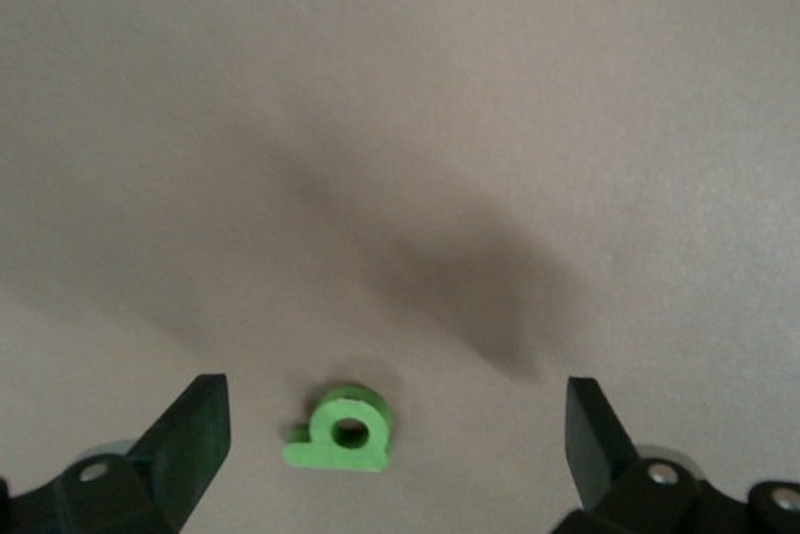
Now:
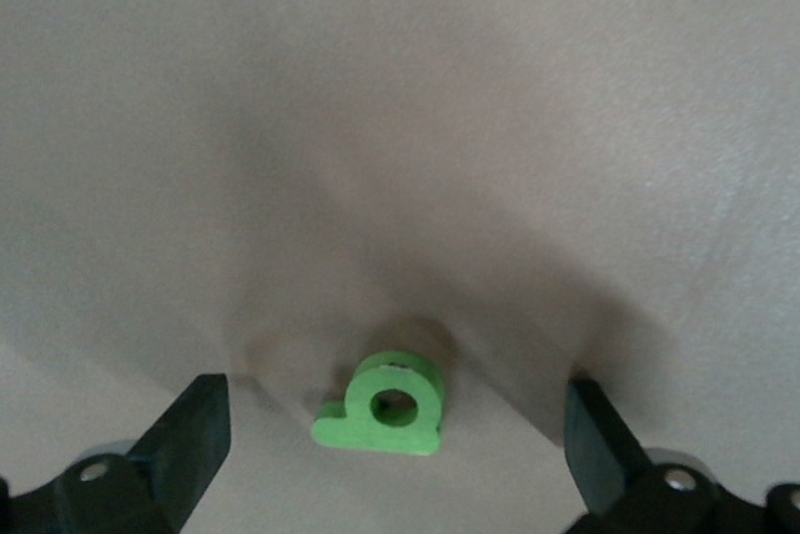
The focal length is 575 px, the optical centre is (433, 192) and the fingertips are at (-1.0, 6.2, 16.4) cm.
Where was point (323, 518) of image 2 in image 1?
[293, 527]
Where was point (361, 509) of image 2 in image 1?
[325, 519]
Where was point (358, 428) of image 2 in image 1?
[321, 451]
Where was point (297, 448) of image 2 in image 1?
[272, 468]
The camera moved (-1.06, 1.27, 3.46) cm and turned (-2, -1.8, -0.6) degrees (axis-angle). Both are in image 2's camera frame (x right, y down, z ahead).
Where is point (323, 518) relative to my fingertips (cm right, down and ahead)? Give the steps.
Match in image 1: (293, 527)
Lens distortion: small
With the camera's turn undone = (293, 527) rotated by (2, 1.8, 0.6) degrees = (311, 497)
Parallax in y = 497 - 518 = -21 px
Pixels from centre = 497 - 192 = 305 px
Depth = (focal length * move down - pixels from centre * move ahead) / parallax = (575 * 1.27 - 305 * 3.46) / (-21) = (730.25 - 1055.3) / (-21) = -325.05 / (-21) = 15.5 cm
Right of the camera = (x - centre x) * depth / focal length = (323 - 433) * 15.5 / 575 = -3.0 cm
Down from the camera = (y - centre y) * depth / focal length = (518 - 192) * 15.5 / 575 = 8.8 cm
From the fingertips = (right, down, depth) - fingertips = (-3.0, 8.8, 15.5) - (-1.0, 6.2, 16.4) = (-2.0, 2.6, -0.9) cm
Between the fingers? no
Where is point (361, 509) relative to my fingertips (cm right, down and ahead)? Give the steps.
Match in image 1: (325, 519)
Lens distortion: small
With the camera's turn undone = (325, 519) rotated by (2, 1.8, 0.6) degrees = (342, 490)
Parallax in x = 342 - 361 = -19 px
Pixels from centre = 342 - 433 = -91 px
Depth = (focal length * move right - pixels from centre * move ahead) / parallax = (575 * (-1.06) - (-91) * 3.46) / (-19) = (-609.5 - (-314.86)) / (-19) = -294.64 / (-19) = 15.5 cm
Right of the camera = (x - centre x) * depth / focal length = (361 - 433) * 15.5 / 575 = -1.9 cm
Down from the camera = (y - centre y) * depth / focal length = (509 - 192) * 15.5 / 575 = 8.5 cm
From the fingertips = (right, down, depth) - fingertips = (-1.9, 8.5, 15.5) - (-1.0, 6.2, 16.4) = (-0.9, 2.3, -0.9) cm
Between the fingers? no
